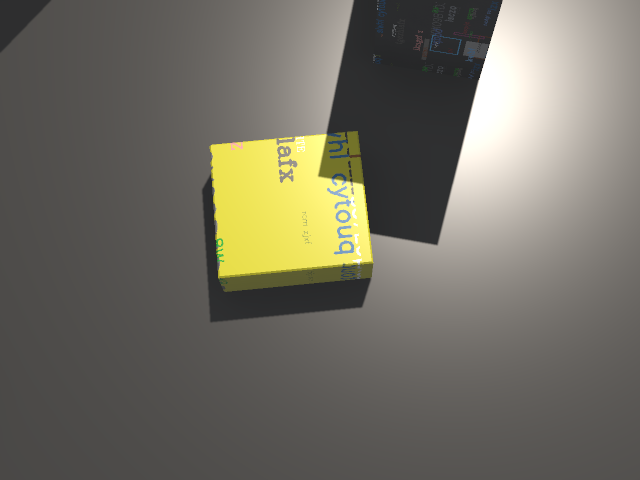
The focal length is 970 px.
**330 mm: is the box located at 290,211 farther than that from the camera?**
Yes

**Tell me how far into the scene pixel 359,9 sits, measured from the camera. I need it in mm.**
550 mm

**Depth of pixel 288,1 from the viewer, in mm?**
552 mm

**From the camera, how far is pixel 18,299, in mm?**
501 mm

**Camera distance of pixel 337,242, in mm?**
478 mm

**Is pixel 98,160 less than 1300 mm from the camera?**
Yes

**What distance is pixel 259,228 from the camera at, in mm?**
481 mm

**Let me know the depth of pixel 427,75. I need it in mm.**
536 mm

